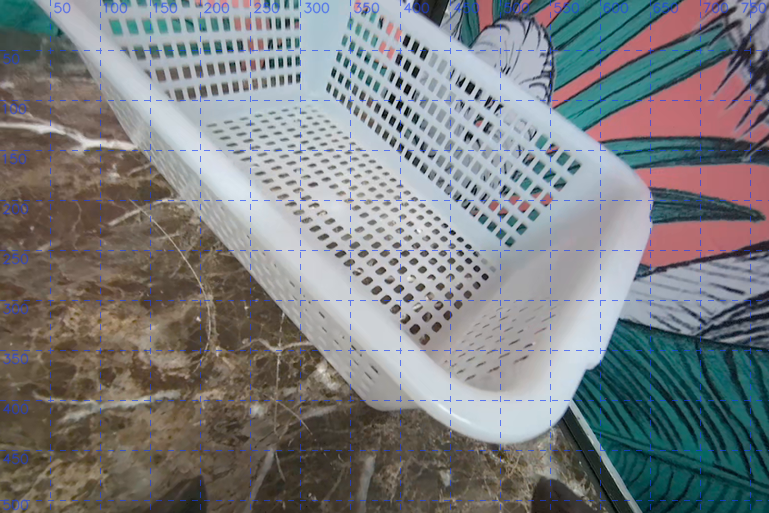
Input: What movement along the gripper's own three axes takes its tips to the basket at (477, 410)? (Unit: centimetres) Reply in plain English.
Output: Approximately 3 centimeters to the right, 1 centimeter up and 2 centimeters forward.
